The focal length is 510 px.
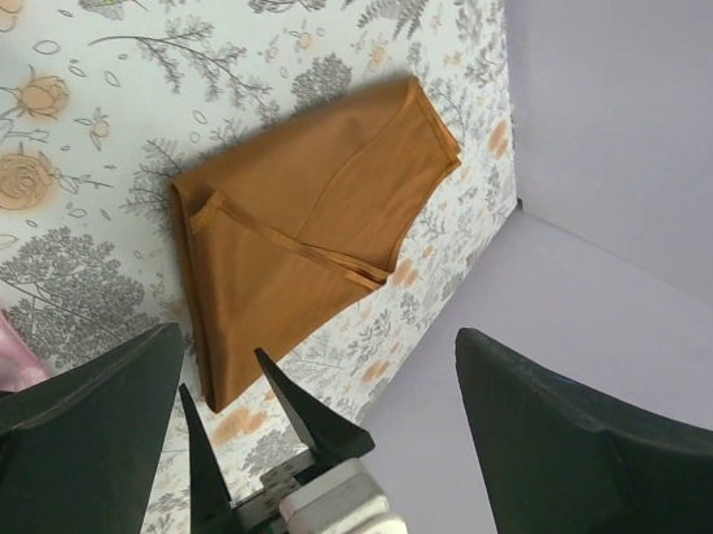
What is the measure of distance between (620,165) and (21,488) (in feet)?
2.152

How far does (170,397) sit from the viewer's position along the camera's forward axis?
0.459ft

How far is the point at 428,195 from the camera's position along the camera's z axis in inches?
21.71

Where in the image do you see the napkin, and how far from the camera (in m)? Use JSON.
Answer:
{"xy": [306, 233], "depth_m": 0.412}

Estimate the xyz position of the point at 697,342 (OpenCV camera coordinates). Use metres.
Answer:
(0.488, 0.109, 0.758)

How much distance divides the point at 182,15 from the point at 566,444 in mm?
241

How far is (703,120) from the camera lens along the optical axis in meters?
0.470

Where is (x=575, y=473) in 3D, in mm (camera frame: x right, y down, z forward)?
(35, 33, 83)

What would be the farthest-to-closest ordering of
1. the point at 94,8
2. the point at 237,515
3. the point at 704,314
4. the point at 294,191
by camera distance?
the point at 704,314, the point at 294,191, the point at 237,515, the point at 94,8

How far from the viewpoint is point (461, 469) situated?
79.2cm

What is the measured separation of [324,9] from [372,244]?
0.252 m

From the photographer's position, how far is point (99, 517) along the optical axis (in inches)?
3.69

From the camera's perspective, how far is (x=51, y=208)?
23.2cm

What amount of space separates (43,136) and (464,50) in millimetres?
364

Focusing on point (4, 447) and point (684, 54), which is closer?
point (4, 447)

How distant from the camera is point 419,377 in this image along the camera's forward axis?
85.6 centimetres

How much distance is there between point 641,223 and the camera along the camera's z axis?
688mm

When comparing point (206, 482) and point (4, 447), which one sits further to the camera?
point (206, 482)
